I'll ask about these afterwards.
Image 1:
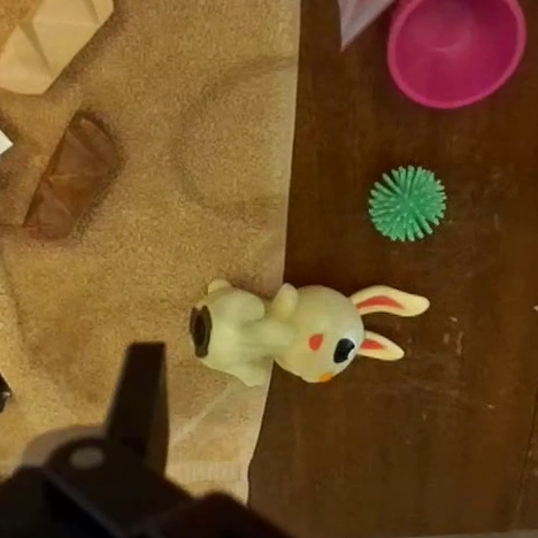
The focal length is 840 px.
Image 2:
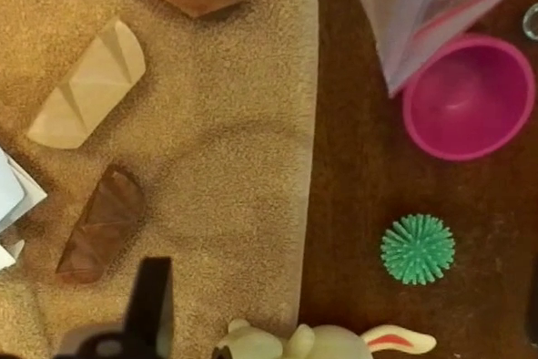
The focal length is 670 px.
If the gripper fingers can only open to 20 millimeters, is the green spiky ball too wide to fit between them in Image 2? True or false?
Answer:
True.
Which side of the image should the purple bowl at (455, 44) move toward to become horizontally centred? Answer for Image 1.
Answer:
left
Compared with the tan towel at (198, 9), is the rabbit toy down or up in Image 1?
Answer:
down
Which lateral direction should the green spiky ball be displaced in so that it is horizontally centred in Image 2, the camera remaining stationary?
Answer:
left
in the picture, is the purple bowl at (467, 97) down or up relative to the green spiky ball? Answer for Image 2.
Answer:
up
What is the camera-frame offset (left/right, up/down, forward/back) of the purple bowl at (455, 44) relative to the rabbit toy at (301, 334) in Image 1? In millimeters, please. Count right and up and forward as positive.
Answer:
67, 142, -65
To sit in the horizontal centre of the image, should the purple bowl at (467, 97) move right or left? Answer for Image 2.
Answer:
left
